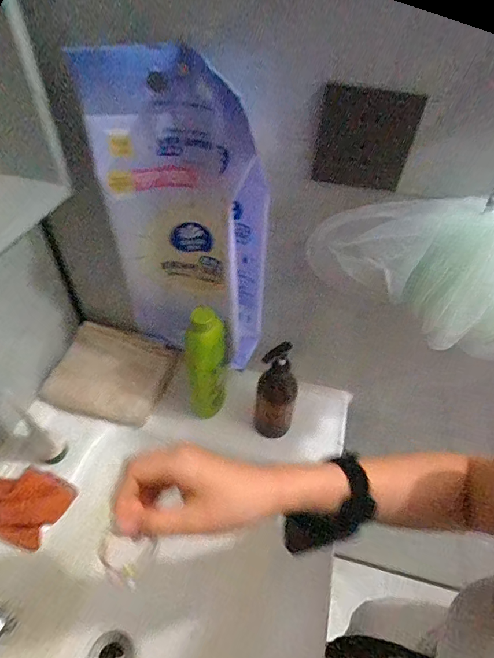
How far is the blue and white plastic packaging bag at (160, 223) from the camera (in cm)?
46.9
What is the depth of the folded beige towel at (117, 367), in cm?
61.7
